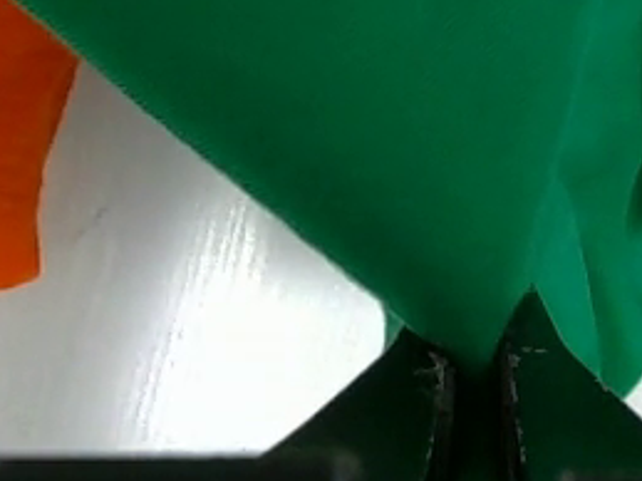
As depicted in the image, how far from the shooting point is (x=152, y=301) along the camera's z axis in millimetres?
268

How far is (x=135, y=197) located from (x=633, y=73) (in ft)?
0.44

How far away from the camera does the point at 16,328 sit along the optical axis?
0.26m

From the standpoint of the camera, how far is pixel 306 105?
13.8 cm

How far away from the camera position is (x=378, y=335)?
0.28 metres

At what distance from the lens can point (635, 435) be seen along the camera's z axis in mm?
83

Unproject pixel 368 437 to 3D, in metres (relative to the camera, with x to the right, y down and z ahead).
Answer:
(0.004, 0.017, 0.086)

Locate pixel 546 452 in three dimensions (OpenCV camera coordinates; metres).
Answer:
(0.019, 0.017, 0.079)

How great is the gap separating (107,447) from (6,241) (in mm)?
67

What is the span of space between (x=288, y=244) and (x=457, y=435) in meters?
0.19

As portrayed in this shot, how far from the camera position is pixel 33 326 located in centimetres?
26.5

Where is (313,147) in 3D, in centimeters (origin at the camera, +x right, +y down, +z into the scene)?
(-0.1, -1.3, 13.7)

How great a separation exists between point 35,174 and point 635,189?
153 mm

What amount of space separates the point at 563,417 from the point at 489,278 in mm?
42

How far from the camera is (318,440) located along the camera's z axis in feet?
0.28

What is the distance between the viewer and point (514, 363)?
10.3 cm

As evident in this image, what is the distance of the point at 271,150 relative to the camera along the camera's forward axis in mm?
137
